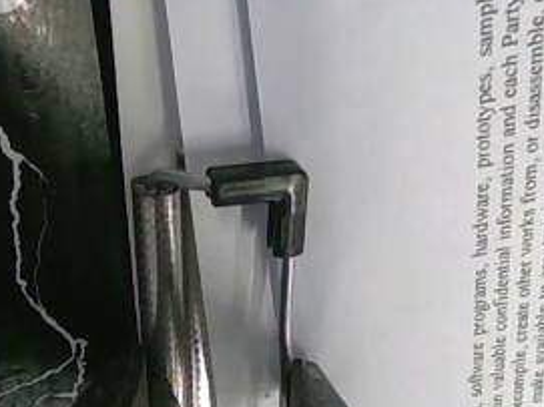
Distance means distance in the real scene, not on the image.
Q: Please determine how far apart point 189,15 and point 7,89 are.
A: 3.0 cm
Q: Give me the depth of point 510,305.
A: 17.1 cm
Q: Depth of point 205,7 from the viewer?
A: 12.4 cm
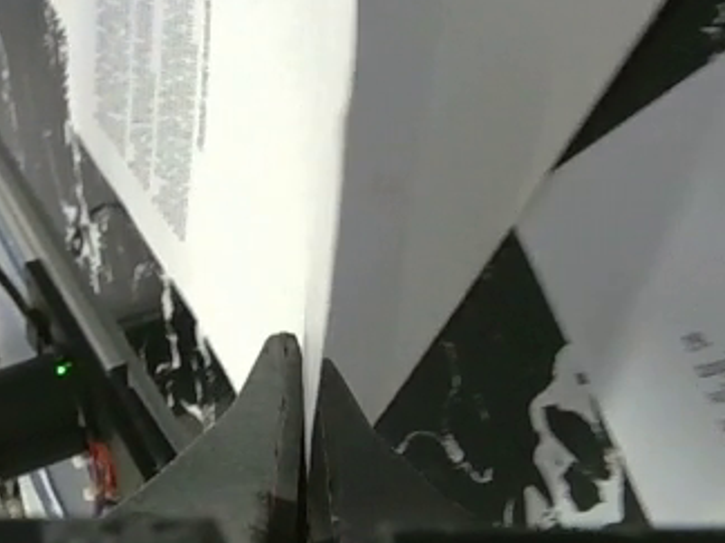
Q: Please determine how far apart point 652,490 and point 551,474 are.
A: 2.6 cm
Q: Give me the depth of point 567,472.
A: 17.4 cm
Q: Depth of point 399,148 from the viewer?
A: 13.4 cm
